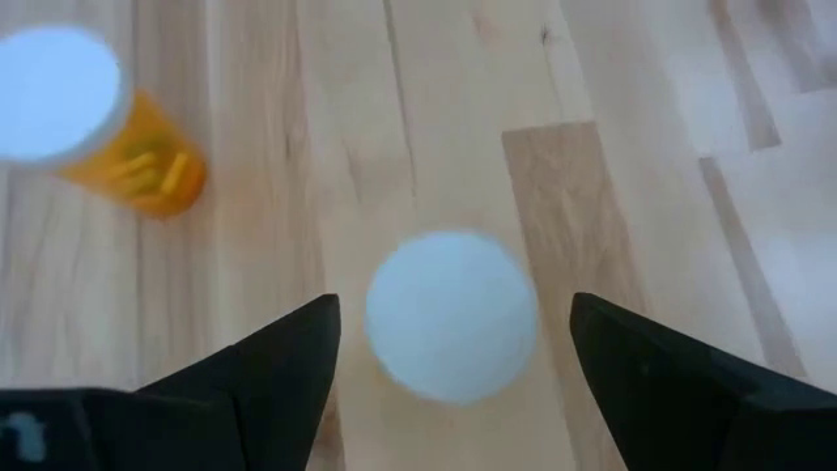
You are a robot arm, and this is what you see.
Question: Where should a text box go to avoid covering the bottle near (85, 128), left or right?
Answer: right

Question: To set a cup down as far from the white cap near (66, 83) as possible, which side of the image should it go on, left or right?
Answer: right

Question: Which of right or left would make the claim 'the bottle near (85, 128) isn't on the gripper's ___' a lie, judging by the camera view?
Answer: left

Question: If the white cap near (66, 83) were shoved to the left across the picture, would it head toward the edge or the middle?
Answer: the edge

